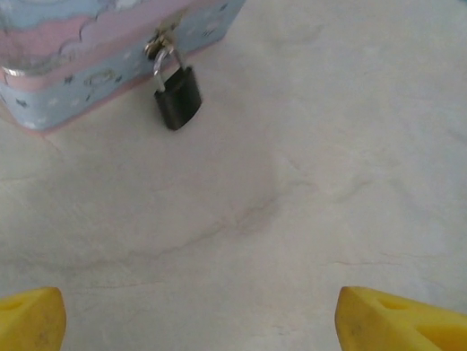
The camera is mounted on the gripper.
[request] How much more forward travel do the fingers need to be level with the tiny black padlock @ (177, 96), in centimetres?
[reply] Looks like 14.9 centimetres.
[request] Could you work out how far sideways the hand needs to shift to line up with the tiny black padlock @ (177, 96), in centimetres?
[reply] Looks like 1.3 centimetres to the left.
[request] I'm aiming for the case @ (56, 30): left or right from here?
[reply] Left, that's it.
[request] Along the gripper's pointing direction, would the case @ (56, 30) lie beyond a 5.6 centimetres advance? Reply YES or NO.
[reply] YES
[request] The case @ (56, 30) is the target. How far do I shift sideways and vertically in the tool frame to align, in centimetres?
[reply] Move the gripper 6.1 centimetres to the left and 6.2 centimetres up.
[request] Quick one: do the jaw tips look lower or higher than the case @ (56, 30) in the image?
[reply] In the image, the jaw tips appear lower than the case @ (56, 30).
